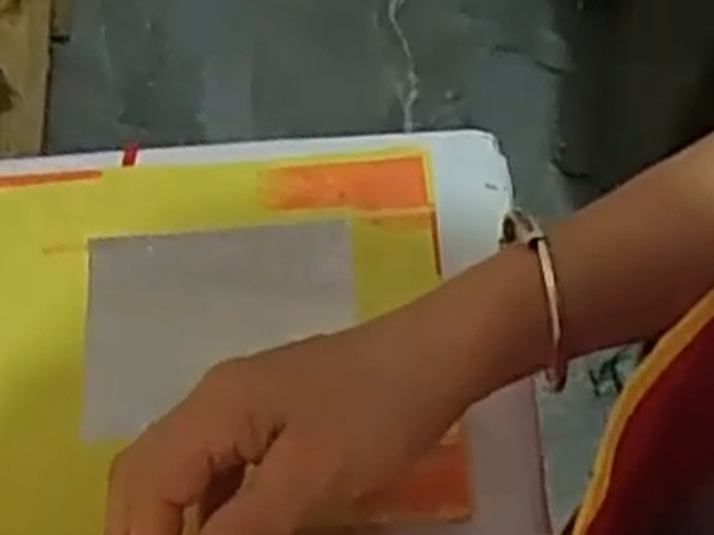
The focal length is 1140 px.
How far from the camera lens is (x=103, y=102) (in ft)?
5.324

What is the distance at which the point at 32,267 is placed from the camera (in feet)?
1.523

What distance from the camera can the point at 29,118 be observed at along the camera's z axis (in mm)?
1455

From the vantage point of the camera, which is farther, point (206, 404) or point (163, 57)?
point (163, 57)

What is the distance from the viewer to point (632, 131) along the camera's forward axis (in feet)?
3.664

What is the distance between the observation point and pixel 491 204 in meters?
0.479

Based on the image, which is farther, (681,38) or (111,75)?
(111,75)

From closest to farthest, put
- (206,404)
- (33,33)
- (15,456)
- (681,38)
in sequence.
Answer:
(206,404) < (15,456) < (681,38) < (33,33)

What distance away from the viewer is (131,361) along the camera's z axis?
0.444 metres

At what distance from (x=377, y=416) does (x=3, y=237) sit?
0.693ft

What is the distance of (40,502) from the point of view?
1.389ft

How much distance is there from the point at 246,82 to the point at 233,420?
1361mm

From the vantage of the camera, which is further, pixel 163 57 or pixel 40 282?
pixel 163 57

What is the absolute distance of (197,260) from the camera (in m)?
0.463

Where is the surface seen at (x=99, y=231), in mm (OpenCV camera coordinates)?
(-106, -15, 468)

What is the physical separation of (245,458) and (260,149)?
0.630 feet

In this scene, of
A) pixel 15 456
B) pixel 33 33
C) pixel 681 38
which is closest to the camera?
pixel 15 456

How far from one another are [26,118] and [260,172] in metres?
1.054

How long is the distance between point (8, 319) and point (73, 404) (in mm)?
46

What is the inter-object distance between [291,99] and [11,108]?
0.414 meters

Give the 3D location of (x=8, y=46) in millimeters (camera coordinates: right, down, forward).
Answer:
(-465, -294, 1517)

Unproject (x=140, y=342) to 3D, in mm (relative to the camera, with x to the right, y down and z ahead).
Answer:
(-85, 29, 449)

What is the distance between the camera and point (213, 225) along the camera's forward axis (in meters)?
0.468
